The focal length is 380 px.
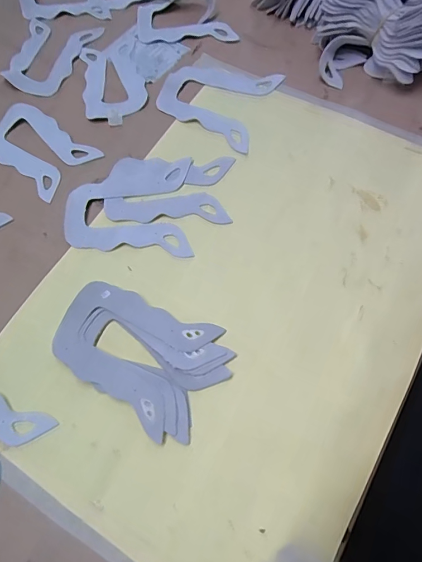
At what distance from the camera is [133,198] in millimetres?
384

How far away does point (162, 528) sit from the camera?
0.274 metres

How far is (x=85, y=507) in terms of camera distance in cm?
28.4

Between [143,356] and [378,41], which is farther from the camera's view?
[378,41]

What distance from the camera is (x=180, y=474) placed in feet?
0.948

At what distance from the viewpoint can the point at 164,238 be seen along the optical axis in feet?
1.199

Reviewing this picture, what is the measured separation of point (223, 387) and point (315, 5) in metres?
0.445

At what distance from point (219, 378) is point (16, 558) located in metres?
0.191

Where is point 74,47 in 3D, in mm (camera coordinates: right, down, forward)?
(-168, -286, 470)

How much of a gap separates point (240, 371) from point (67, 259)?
192 millimetres

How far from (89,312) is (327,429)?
0.216 metres

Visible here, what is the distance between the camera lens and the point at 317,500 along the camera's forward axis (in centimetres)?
27.6

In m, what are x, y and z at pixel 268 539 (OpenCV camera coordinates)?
(0.040, 0.182, 0.269)

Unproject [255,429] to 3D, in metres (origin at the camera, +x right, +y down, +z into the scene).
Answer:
(0.035, 0.117, 0.301)

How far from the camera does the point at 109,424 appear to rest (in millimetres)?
306

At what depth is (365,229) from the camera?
0.357 m

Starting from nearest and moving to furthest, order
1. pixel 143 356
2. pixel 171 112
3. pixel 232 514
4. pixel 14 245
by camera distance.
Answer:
pixel 232 514 < pixel 143 356 < pixel 14 245 < pixel 171 112

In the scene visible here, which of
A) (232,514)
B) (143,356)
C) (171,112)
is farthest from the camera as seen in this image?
(171,112)

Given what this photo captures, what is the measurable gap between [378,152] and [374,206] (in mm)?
66

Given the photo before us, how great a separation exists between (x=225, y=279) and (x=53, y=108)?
28.7 centimetres

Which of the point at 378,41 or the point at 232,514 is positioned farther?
the point at 378,41

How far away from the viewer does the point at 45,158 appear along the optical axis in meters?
0.408

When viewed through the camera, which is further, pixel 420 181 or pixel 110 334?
pixel 420 181
